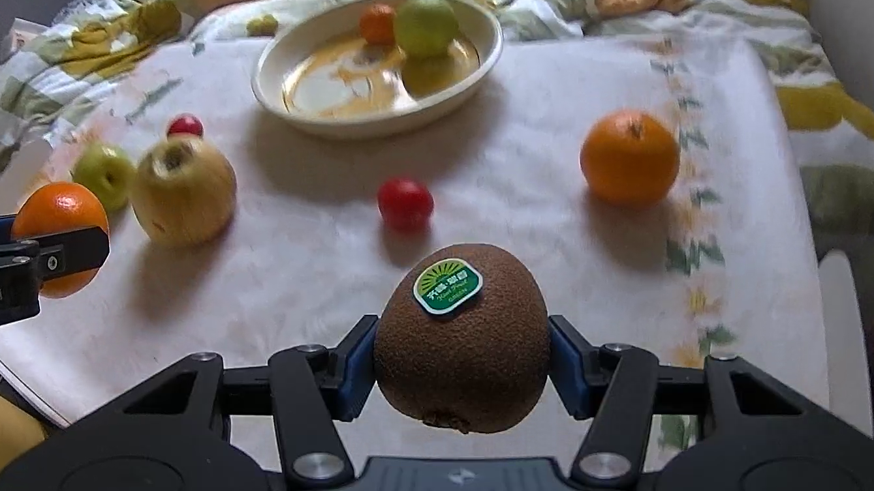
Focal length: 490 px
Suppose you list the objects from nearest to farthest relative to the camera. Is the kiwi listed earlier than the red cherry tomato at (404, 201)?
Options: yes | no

yes

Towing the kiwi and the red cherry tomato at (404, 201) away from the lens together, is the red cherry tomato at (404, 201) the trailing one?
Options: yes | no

no

